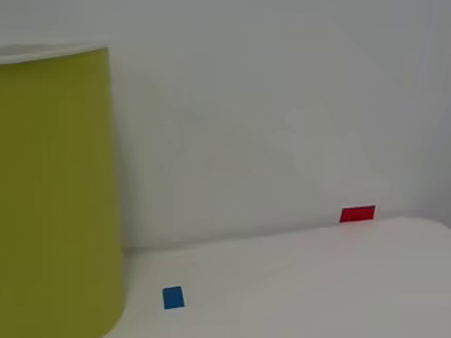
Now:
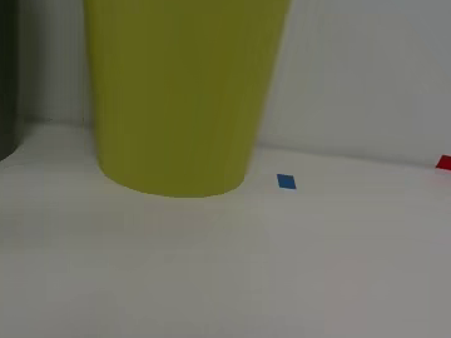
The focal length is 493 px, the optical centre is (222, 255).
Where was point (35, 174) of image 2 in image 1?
out of view
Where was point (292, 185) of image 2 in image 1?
[180, 302]
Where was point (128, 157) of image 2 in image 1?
out of view
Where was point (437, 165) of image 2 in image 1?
[341, 220]
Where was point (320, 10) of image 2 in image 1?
[164, 100]
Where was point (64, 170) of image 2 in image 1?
out of view
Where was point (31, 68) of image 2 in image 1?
out of view
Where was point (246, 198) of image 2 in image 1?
[126, 336]
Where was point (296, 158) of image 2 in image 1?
[186, 255]
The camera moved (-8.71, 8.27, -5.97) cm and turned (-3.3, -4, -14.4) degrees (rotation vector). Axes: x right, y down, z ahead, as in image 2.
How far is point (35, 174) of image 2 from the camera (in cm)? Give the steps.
In image 1: out of view, so can't triangulate
Estimated depth ≈ 46.9 cm
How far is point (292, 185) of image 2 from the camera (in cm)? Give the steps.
In image 1: (180, 302)
Lens distortion: small
Without the rotation = (180, 302) rotated by (3.3, 4, 14.4) degrees = (208, 266)
Shift in x = 208 − 292 = -84 px
Pixels from centre = 208 − 222 = -14 px
Depth = (focal length × move right − pixels from centre × move ahead) / shift = (493 × (-8.71) − (-14) × (-5.97)) / (-84) = (-4294.03 − 83.58) / (-84) = -4377.61 / (-84) = 52.1 cm
